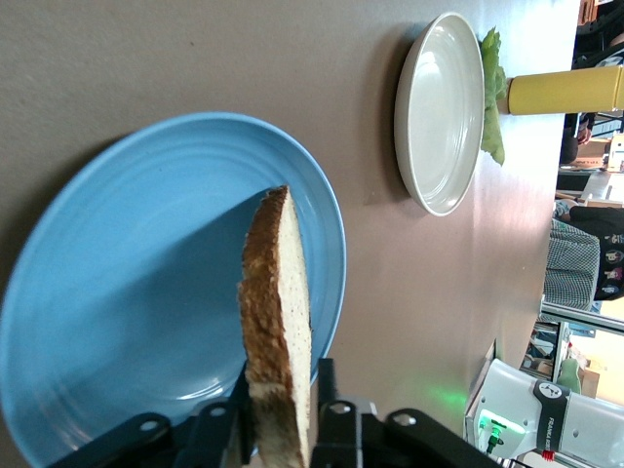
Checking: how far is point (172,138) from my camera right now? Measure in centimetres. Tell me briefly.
Point (172,138) sits 17.7 centimetres from the camera.
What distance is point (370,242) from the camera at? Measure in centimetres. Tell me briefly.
Point (370,242) has a depth from the camera of 36.0 centimetres.
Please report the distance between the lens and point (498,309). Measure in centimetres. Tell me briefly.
The z-distance from the camera to point (498,309) is 82.1 centimetres.
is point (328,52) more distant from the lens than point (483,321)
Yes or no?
no
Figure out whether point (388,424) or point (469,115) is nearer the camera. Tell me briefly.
Of point (469,115) and point (388,424), the shallower in depth is point (388,424).
